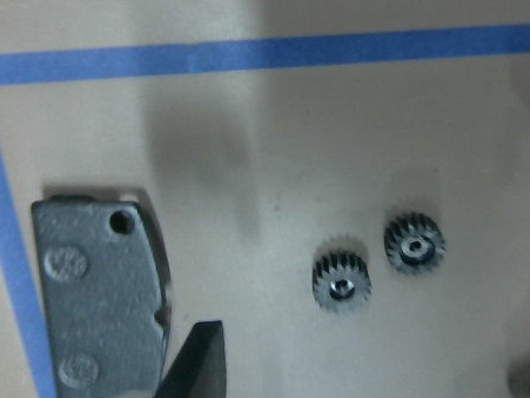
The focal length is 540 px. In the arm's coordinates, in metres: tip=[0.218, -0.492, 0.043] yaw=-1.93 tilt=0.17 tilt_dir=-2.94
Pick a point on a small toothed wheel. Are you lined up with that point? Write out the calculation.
Small toothed wheel: pixel (414, 240)
Where the gripper would land: (366, 252)
Offset right in the picture ≈ 0.017 m
Offset up in the picture ≈ 0.008 m
Picture right, in the arm's axes = (cos(yaw), sin(yaw)) = (cos(-1.93), sin(-1.93)) = (-0.352, -0.936)
Picture up, in the arm's axes = (-sin(yaw), cos(yaw)) = (0.936, -0.352)
Move = offset right × picture right + offset up × picture up = 0.017 × (-0.352, -0.936) + 0.008 × (0.936, -0.352) = (0.002, -0.019) m
New position = tip + move = (0.218, -0.492) + (0.002, -0.019) = (0.220, -0.511) m
Length of the move = √(0.002² + (-0.019)²) = 0.019 m
Lined up (within 0.02 m)? 0.019 < 0.02, so yes
